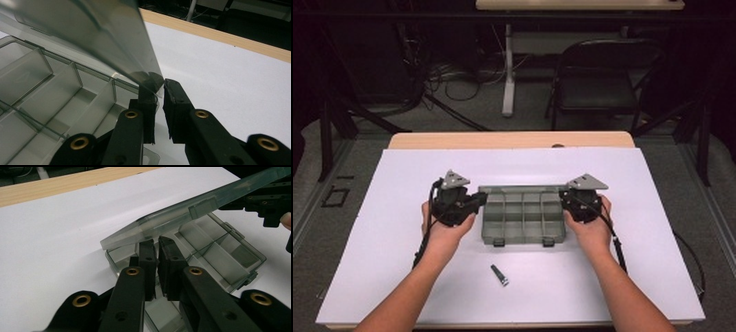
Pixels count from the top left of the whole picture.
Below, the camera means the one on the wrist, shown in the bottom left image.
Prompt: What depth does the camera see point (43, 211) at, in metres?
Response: approx. 0.268 m

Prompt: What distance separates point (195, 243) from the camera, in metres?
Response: approx. 0.251 m

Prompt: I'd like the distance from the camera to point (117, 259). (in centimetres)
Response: approx. 22.3 cm

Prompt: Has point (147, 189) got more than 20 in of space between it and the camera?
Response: no

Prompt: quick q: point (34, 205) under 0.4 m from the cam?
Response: yes

